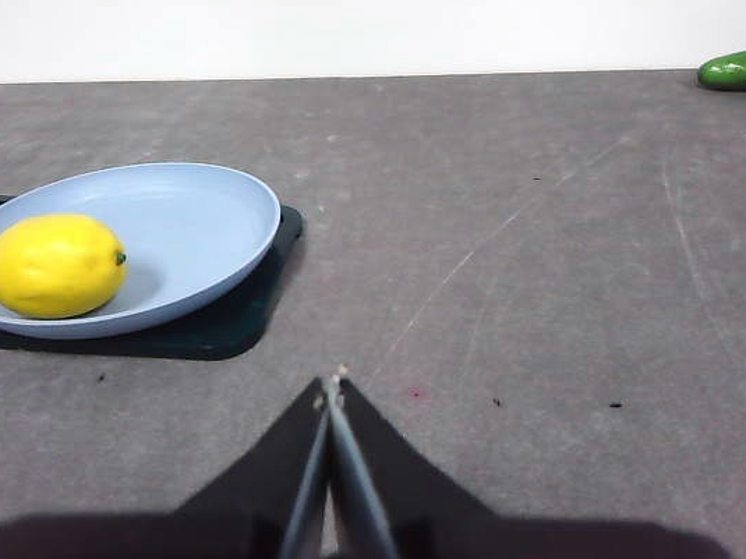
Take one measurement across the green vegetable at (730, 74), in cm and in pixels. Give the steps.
Real size ≈ 3.7 cm
Edge pixels: (730, 53), (730, 91)
Size in pixels = 91 - 53 = 38 px
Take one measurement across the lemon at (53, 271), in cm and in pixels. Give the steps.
Real size ≈ 5.6 cm
Edge pixels: (53, 213), (53, 318)
Size in pixels = 318 - 213 = 105 px
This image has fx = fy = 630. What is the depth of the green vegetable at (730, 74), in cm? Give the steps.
Distance from the camera = focal length · real size / size in pixels = 630 · 3.7 / 38 = 61.3 cm
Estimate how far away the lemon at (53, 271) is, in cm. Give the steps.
Distance from the camera = focal length · real size / size in pixels = 630 · 5.6 / 105 = 33.6 cm
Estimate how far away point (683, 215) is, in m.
0.430
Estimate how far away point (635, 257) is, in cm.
39.0
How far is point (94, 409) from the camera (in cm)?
30.7
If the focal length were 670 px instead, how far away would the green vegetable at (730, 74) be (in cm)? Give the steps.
Distance from the camera = focal length · real size / size in pixels = 670 · 3.7 / 38 = 65.2 cm
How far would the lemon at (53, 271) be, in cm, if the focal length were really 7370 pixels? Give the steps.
Distance from the camera = focal length · real size / size in pixels = 7370 · 5.6 / 105 = 393.1 cm
